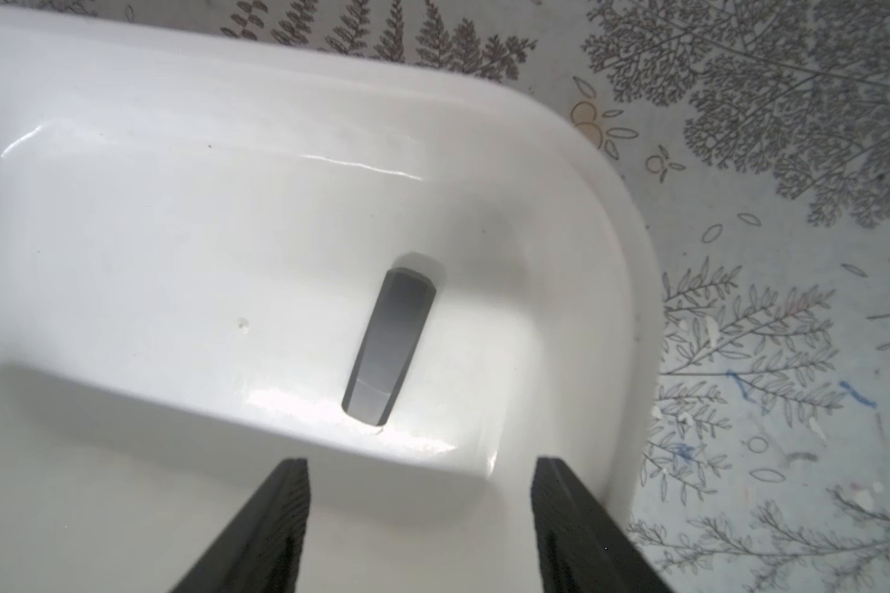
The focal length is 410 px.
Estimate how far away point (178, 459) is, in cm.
16.5
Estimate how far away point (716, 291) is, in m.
0.14
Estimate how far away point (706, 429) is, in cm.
14.6
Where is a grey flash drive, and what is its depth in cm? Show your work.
Location: (388, 347)
Opposite edges: (361, 421), (415, 271)
Size in the image = √((415 - 361)² + (421 - 271)²) = 159 px
Actual size ≈ 5.9 cm
Depth = focal length × actual size / size in the image = 410 × 5.9 / 159 = 15.2 cm
